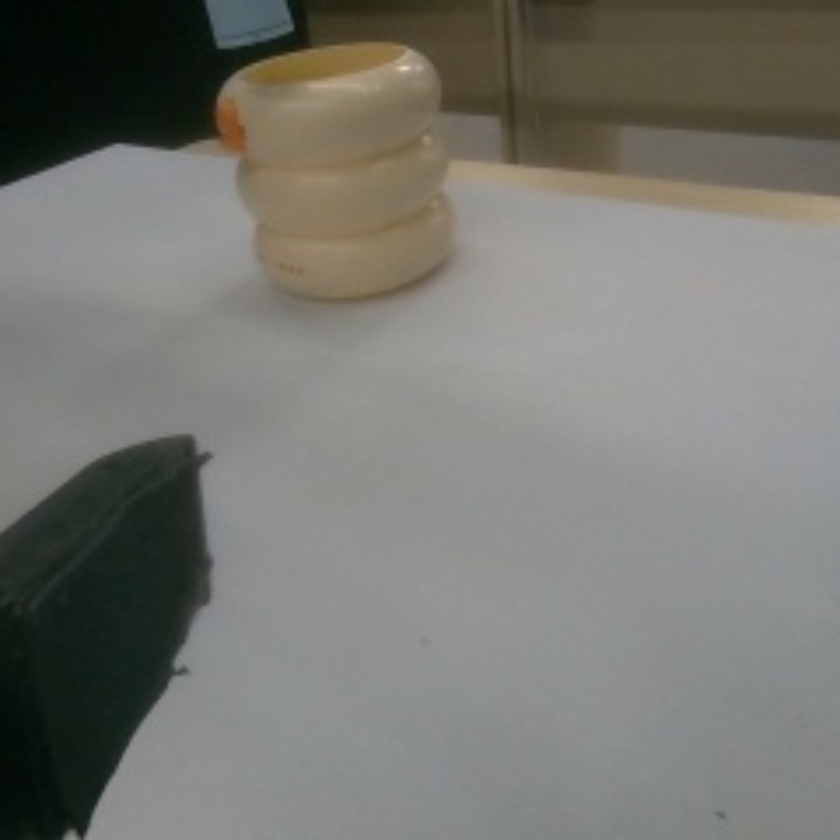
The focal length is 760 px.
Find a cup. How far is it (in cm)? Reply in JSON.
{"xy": [327, 113], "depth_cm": 31.1}
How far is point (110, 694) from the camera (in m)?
0.07
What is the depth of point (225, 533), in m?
0.24
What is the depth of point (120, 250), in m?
0.45
